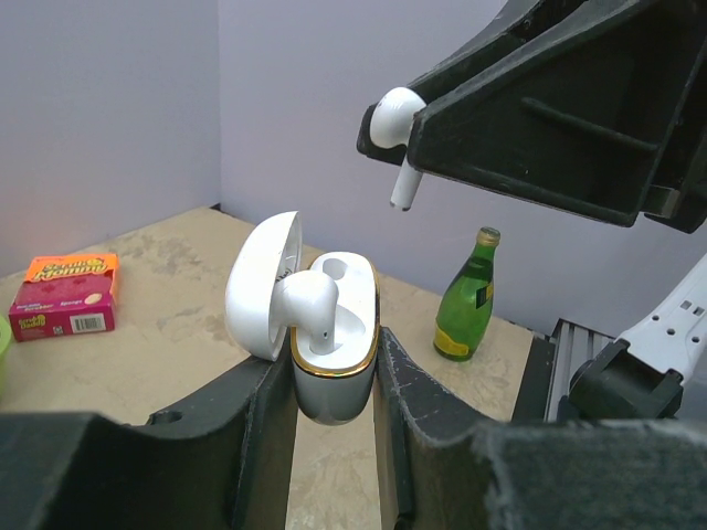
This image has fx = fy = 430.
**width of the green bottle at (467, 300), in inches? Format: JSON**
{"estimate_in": 2.3}

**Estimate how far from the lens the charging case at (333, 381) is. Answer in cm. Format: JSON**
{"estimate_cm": 10.2}

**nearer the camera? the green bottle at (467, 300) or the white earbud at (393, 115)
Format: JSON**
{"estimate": "white earbud"}

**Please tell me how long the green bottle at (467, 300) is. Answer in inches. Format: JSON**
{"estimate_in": 7.3}

